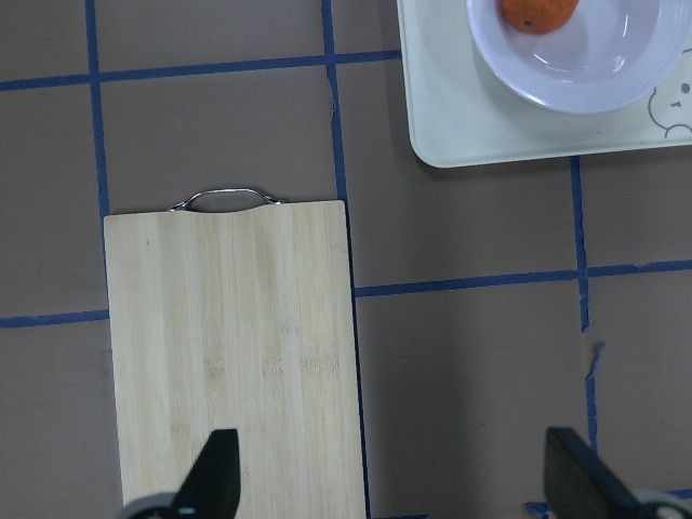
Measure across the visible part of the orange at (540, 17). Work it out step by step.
True size ≈ 6.3 cm
Endpoints: (504, 17), (569, 17)
Apparent size = 569 − 504 = 65 px
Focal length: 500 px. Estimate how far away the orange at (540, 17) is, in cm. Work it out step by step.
Depth = focal length × true size / apparent size = 500 × 6.3 / 65 = 48.5 cm
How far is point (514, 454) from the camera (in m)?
0.515
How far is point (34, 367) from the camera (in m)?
0.513
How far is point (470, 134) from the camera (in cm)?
51.2
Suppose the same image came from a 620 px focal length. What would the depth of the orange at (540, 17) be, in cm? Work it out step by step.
Depth = focal length × true size / apparent size = 620 × 6.3 / 65 = 60.1 cm
